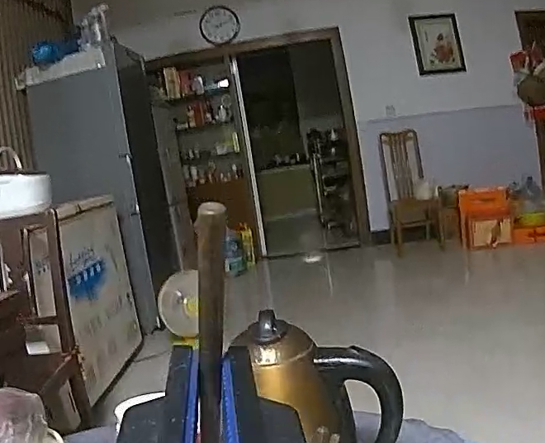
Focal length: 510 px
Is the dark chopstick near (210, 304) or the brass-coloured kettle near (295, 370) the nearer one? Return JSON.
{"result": "dark chopstick"}
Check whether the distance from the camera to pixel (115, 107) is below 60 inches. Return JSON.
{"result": false}
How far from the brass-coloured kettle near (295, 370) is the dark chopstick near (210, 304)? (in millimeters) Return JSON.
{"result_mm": 394}
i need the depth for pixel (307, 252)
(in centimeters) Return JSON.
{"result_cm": 487.1}
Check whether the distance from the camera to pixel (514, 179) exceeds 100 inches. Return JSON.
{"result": true}
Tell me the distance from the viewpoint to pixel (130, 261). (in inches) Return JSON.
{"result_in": 113.9}
